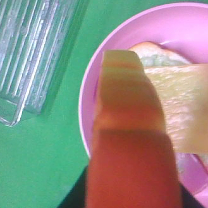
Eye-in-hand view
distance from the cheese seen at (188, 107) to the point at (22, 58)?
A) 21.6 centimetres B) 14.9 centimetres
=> A) 21.6 centimetres
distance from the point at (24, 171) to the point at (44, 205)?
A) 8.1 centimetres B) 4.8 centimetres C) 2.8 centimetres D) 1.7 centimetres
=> B) 4.8 centimetres
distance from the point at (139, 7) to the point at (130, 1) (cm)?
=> 1.3 centimetres.
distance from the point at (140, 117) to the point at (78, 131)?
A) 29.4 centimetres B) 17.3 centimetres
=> A) 29.4 centimetres
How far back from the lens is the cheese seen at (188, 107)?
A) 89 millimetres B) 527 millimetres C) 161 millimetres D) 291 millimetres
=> D) 291 millimetres
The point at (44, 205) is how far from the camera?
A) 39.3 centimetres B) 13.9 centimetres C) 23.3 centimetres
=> A) 39.3 centimetres
